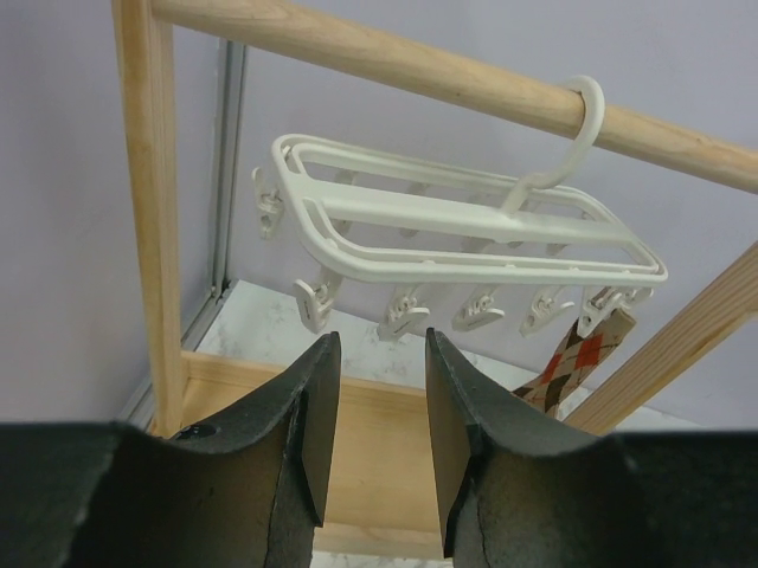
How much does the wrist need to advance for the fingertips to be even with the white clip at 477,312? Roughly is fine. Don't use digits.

Twelve centimetres.

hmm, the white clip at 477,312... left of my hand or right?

Right.

